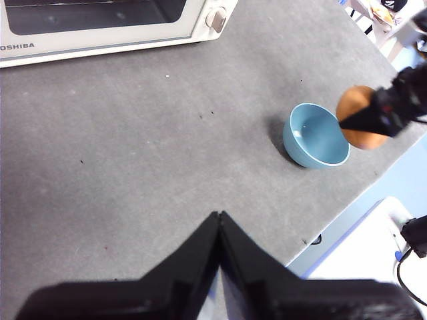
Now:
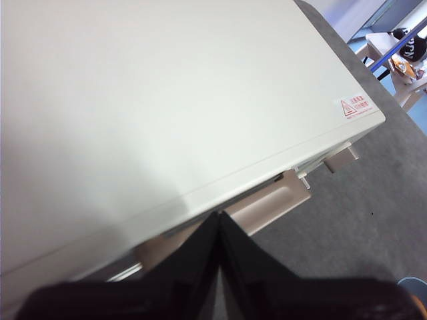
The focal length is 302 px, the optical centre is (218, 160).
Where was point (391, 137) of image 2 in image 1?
[334, 34]
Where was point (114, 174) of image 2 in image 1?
out of view
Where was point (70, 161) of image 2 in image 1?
out of view
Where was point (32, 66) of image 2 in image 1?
out of view
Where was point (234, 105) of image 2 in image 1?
out of view
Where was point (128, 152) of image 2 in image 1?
out of view
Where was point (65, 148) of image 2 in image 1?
out of view
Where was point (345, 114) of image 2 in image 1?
out of view
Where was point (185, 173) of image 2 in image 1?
out of view
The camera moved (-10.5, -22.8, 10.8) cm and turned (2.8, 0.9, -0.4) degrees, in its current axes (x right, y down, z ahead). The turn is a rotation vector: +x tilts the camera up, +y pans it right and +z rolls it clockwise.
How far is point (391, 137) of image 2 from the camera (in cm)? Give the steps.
Same point in image 1: (334, 34)
Lens distortion: small
With the camera's turn undone = (334, 34) rotated by (-2.8, -0.9, 0.4) degrees = (327, 52)
Parallax in y = 52 - 137 = -85 px
Pixels from centre = 52 - 160 = -108 px
Depth = (focal length * move down - pixels from centre * move ahead) / parallax = (302 * (-22.8) - (-108) * 10.8) / (-85) = (-6885.6 - (-1166.4)) / (-85) = -5719.2 / (-85) = 67.3 cm
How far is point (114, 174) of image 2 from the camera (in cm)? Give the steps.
Same point in image 1: out of view, so can't triangulate
Depth ~ 15.9 cm
